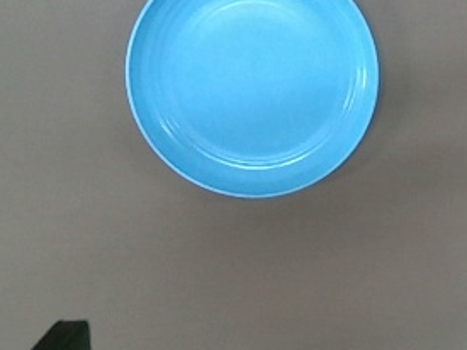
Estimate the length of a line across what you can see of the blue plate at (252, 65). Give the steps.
Actual size ≈ 19.7 cm
Edge pixels: (126, 73), (377, 73)
Size in the image = 377 - 126 = 251 px
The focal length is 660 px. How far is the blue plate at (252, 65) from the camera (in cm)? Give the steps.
Distance from the camera = focal length × actual size / size in the image = 660 × 19.7 / 251 = 51.8 cm
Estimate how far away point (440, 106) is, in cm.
55.0
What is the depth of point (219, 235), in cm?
56.8
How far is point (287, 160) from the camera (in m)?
0.542
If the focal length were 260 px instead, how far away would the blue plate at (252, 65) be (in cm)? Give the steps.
Distance from the camera = focal length × actual size / size in the image = 260 × 19.7 / 251 = 20.4 cm
